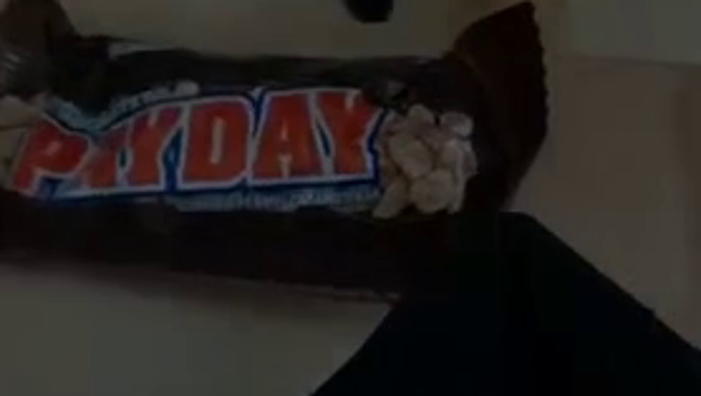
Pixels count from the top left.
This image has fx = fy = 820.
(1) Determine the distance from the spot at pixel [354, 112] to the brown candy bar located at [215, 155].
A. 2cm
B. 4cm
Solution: A.
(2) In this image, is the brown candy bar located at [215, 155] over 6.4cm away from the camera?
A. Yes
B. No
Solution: A.
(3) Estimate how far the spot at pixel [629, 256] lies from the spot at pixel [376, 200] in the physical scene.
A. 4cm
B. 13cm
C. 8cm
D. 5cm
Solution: D.
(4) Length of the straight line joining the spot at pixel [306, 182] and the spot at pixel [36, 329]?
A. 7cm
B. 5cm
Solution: B.
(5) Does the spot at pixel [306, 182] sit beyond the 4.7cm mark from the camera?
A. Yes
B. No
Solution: A.
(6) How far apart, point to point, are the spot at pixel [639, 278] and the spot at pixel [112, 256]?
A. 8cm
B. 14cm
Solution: A.
